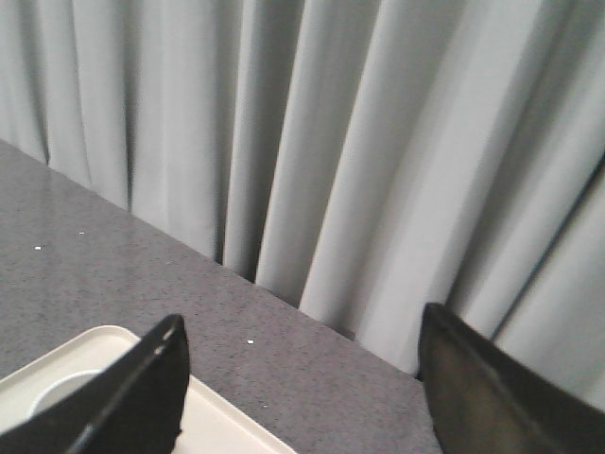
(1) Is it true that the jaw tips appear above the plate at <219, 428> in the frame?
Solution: Yes.
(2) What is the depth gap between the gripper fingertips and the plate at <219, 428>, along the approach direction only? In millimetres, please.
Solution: Something like 283 millimetres.
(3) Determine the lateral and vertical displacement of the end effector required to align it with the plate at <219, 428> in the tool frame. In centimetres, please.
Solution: Move 8.9 centimetres left and 30.9 centimetres down.
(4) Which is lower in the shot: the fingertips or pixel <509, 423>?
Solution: Pixel <509, 423> is lower in the shot.
